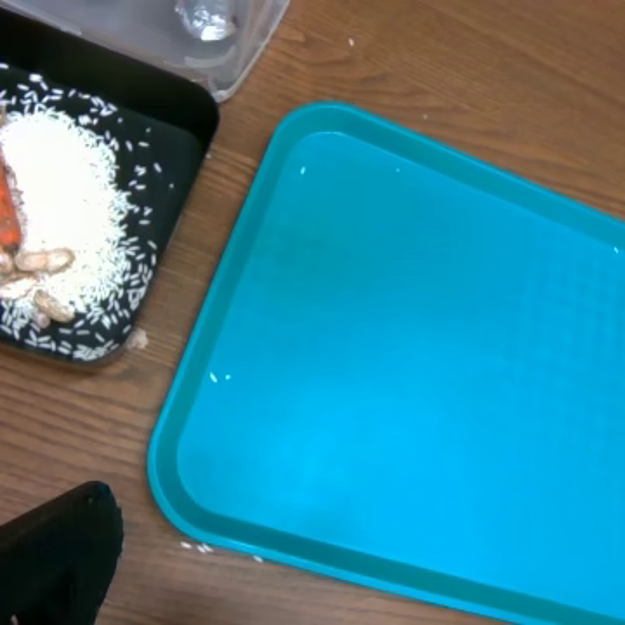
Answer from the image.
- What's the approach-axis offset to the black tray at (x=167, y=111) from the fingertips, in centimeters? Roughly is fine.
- Around 32 centimeters
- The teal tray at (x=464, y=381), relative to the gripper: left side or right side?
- Right
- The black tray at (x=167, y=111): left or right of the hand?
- Left
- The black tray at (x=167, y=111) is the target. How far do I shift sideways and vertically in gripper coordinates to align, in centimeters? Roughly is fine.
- Left by 15 centimeters, up by 3 centimeters
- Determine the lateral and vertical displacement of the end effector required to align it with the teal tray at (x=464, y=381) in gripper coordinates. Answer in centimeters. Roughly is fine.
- Right by 5 centimeters, down by 14 centimeters
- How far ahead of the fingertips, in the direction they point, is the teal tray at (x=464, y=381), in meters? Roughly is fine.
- Around 0.26 meters
